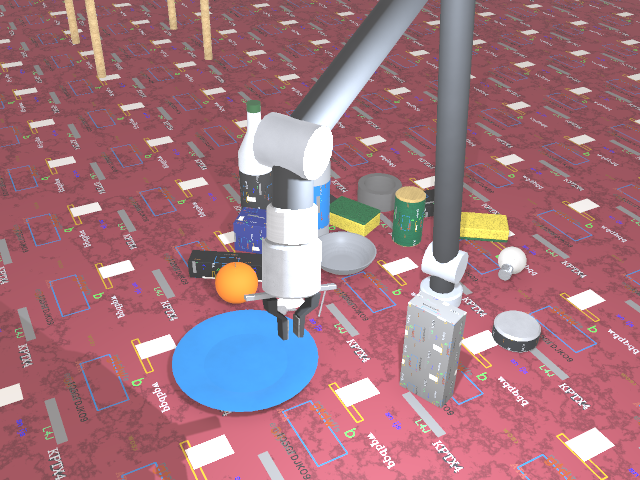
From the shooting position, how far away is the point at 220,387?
120.8 cm

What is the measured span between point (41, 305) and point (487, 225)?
37.70 inches

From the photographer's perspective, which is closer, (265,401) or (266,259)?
(266,259)

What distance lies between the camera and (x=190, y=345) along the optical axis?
1.281 meters

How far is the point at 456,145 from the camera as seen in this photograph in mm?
1150

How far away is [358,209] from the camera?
5.326ft

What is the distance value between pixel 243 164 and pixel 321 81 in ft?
2.339

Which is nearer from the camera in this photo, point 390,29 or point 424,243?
point 390,29

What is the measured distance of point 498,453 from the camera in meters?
1.106

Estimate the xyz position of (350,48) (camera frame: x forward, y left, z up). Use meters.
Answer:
(0.839, -0.036, 0.227)

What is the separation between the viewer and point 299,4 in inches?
122.10

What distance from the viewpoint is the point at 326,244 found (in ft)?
5.050

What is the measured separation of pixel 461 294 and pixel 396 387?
0.265m

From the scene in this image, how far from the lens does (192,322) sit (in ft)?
4.436

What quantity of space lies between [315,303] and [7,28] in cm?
244.1

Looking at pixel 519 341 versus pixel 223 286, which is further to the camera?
pixel 223 286

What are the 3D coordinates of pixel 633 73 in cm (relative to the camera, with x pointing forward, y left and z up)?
(246.3, -109.0, 57.9)
